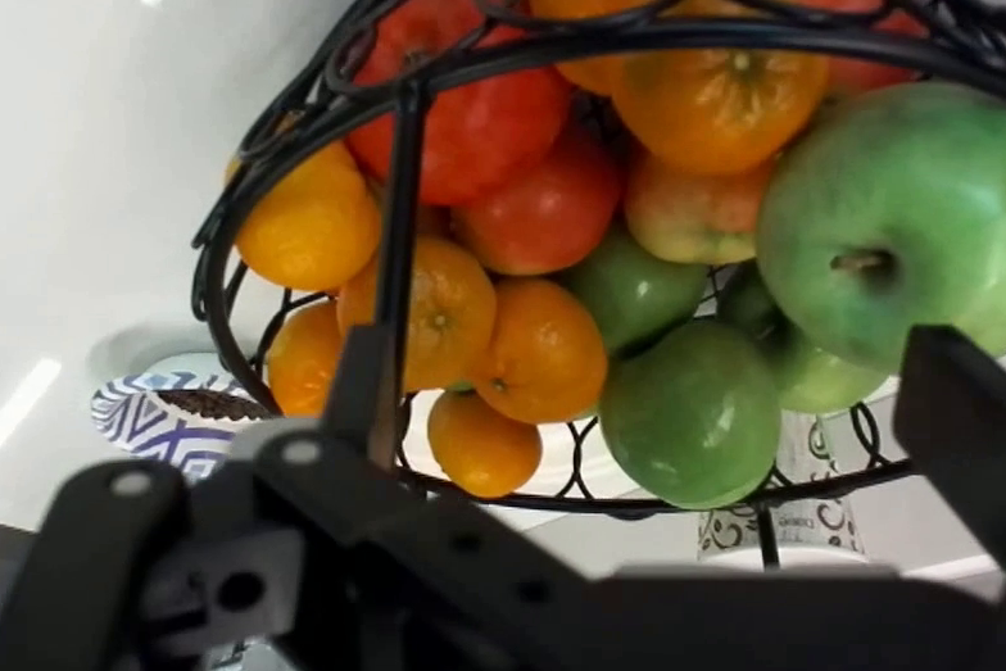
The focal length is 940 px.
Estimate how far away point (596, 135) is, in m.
0.310
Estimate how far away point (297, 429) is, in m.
0.120
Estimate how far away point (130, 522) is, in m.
0.101
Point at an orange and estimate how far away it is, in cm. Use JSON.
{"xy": [540, 365], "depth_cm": 32.6}
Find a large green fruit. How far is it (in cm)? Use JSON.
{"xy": [689, 397], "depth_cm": 33.6}
